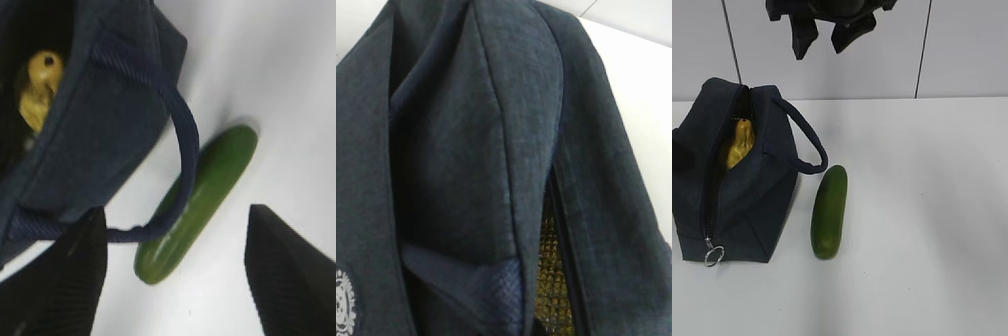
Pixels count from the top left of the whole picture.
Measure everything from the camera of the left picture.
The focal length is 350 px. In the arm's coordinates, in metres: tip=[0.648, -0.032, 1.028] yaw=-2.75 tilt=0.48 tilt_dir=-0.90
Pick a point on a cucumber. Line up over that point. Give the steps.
Cucumber: at (199, 202)
Going straight down, the gripper lands at: (202, 191)
Error right in the picture ≈ -0.003 m
Error up in the picture ≈ -0.009 m
Picture right, in the arm's axes = (cos(yaw), sin(yaw)) = (cos(-2.75), sin(-2.75)) = (-0.924, -0.382)
Picture up, in the arm's axes = (-sin(yaw), cos(yaw)) = (0.382, -0.924)
Move = error right × picture right + error up × picture up = -0.003 × (-0.924, -0.382) + (-0.009) × (0.382, -0.924) = (-0.001, 0.009) m
New position = tip + move = (0.648, -0.032) + (-0.001, 0.009) = (0.647, -0.023) m
Length of the move = √((-0.001)² + 0.009²) = 0.009 m
Lined up before the move (within 0.02 m)? 0.009 < 0.02, so yes
